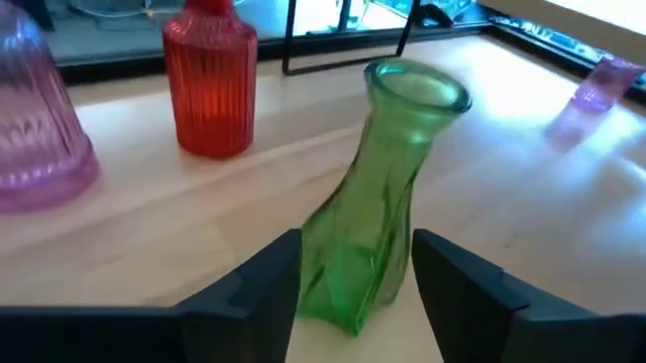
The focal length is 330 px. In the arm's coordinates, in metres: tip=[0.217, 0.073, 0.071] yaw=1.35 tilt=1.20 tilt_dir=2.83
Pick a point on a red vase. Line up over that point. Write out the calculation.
Red vase: at (209, 39)
Going straight down, the gripper lands at: (310, 343)
Gap right in the image ≈ -0.081 m
Gap up in the image ≈ 0.129 m
Image right, in the arm's axes = (cos(yaw), sin(yaw)) = (cos(1.35), sin(1.35)) = (0.219, 0.976)
Image up, in the arm's axes = (-sin(yaw), cos(yaw)) = (-0.976, 0.219)
Move = gap right × image right + gap up × image up = -0.081 × (0.219, 0.976) + 0.129 × (-0.976, 0.219) = (-0.144, -0.051) m
Target = tip + move = (0.217, 0.073) + (-0.144, -0.051) = (0.073, 0.022) m
Distance to move = √((-0.144)² + (-0.051)²) = 0.153 m
Lined up to begin with (within 0.02 m)? 0.153 ≥ 0.02, so no
